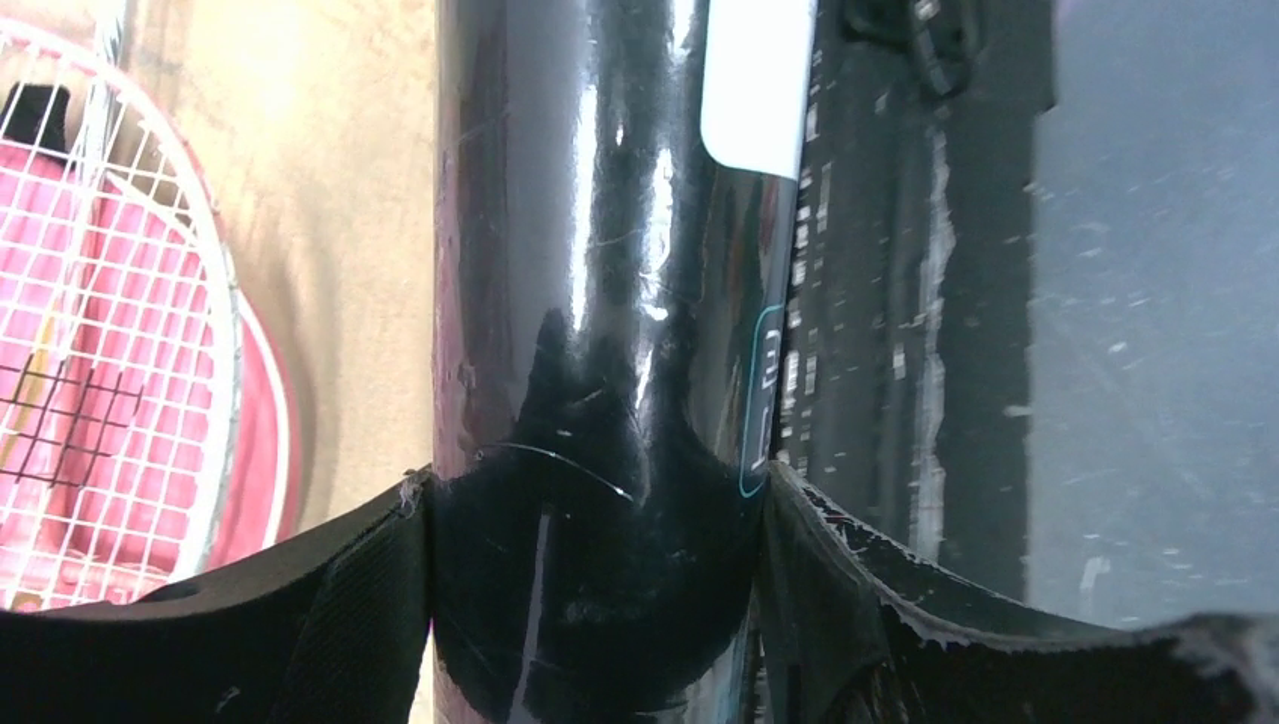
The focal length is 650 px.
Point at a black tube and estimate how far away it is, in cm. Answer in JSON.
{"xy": [614, 230], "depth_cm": 9.4}
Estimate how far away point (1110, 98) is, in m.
0.316
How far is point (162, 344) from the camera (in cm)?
19.8
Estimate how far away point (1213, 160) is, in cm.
32.3
